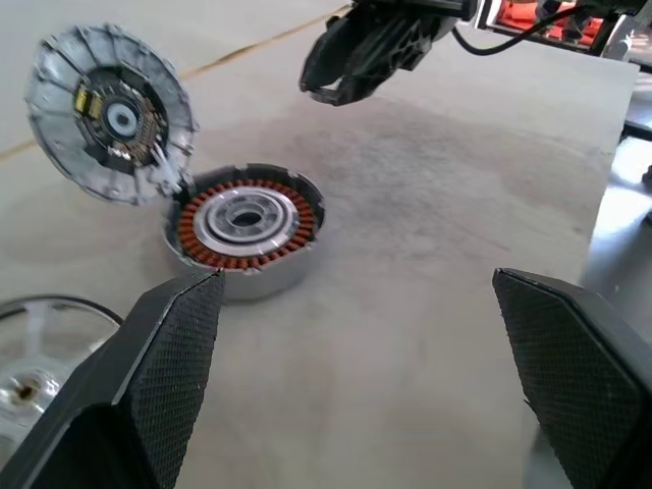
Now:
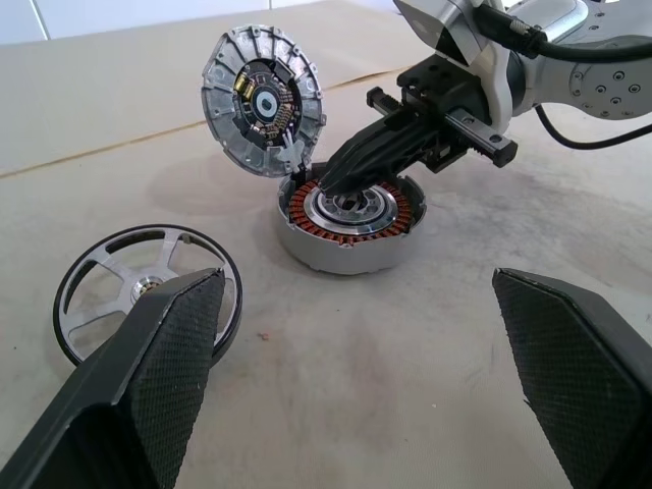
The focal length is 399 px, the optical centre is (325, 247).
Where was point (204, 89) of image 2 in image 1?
[33, 118]
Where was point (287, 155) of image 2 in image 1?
[162, 174]
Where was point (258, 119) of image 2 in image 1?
[115, 139]
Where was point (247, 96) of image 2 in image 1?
[94, 114]
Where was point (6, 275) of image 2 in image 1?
out of view
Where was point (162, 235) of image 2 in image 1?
[23, 311]
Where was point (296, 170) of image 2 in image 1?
[178, 189]
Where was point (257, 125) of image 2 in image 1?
[116, 147]
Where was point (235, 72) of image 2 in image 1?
[71, 89]
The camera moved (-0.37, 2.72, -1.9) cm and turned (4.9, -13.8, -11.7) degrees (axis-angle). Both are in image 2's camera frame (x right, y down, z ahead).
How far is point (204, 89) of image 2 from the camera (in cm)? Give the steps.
In image 1: (33, 118)
Lens distortion: small
Without the rotation = (33, 118) rotated by (-4.9, 13.8, 11.7) degrees = (188, 129)
Parallax in y = 129 - 89 = 40 px
Pixels from centre = 129 - 247 = -118 px
Depth = (focal length * move down - pixels from centre * move ahead) / parallax = (399 * 2.72 - (-118) * (-1.9)) / 40 = (1085.28 - 224.2) / 40 = 861.08 / 40 = 21.5 cm
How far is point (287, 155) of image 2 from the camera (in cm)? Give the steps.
In image 1: (162, 174)
Lens distortion: small
Without the rotation = (162, 174) rotated by (-4.9, 13.8, 11.7) degrees = (280, 192)
Parallax in y = 192 - 155 = 37 px
Pixels from centre = 192 - 247 = -55 px
Depth = (focal length * move down - pixels from centre * move ahead) / parallax = (399 * 2.72 - (-55) * (-1.9)) / 37 = (1085.28 - 104.5) / 37 = 980.78 / 37 = 26.5 cm
